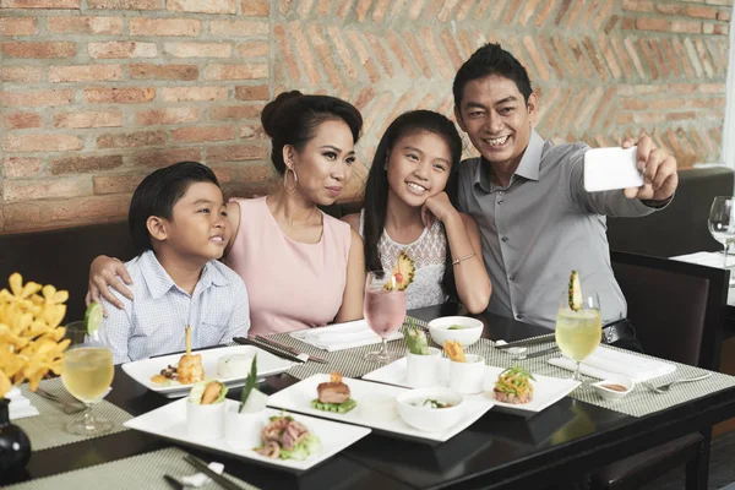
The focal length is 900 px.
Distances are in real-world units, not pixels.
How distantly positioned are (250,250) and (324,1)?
126 centimetres

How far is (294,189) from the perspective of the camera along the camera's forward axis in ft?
9.14

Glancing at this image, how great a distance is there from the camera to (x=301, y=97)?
2.83 metres

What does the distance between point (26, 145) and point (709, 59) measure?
3.94 meters

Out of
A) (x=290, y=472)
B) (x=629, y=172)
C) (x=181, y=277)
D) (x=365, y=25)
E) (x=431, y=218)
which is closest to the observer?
(x=290, y=472)

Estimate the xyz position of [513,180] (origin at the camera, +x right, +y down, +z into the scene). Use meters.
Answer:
(0.47, -0.21, 2.92)

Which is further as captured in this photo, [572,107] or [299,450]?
[572,107]

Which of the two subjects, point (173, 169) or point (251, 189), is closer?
point (173, 169)

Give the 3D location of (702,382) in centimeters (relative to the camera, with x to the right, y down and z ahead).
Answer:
(68, 28, 183)

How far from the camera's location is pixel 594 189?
1.84 m

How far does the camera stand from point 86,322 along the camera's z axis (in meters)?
1.49

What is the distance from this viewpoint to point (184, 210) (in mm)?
2436

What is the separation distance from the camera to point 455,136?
2.91m

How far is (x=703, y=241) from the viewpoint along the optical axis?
4.57 metres

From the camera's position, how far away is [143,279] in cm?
235

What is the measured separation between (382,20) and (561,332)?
2220 millimetres

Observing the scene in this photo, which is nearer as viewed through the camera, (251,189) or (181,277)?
(181,277)

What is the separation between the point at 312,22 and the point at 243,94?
0.44 m

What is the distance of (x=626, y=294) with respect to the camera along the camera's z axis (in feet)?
9.41

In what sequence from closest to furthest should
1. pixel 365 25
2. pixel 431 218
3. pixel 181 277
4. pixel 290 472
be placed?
pixel 290 472 < pixel 181 277 < pixel 431 218 < pixel 365 25

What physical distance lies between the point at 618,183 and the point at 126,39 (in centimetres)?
178

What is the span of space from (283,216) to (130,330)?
671 millimetres

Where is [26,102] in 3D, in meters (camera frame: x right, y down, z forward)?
(-1.06, -0.44, 2.81)
